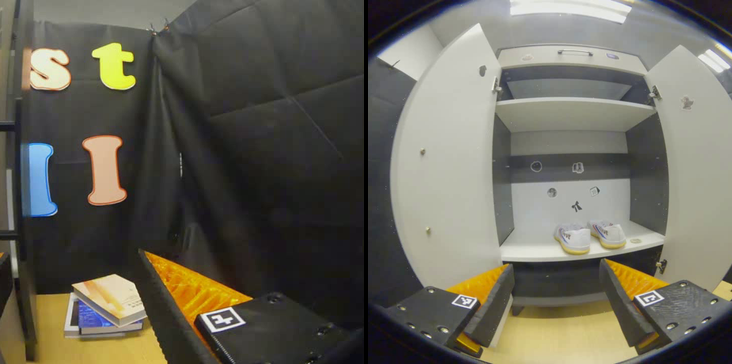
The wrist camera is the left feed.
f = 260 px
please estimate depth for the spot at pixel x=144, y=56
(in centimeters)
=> It's 105.2 centimeters away.
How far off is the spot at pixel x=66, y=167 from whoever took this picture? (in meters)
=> 0.832 meters from the camera.
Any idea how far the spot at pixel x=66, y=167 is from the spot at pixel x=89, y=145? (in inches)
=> I get 5.1 inches.
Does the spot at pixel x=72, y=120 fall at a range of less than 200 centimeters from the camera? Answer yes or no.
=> yes
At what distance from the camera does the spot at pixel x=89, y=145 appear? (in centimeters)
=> It's about 88.2 centimeters away.
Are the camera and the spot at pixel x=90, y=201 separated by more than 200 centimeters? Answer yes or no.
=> no
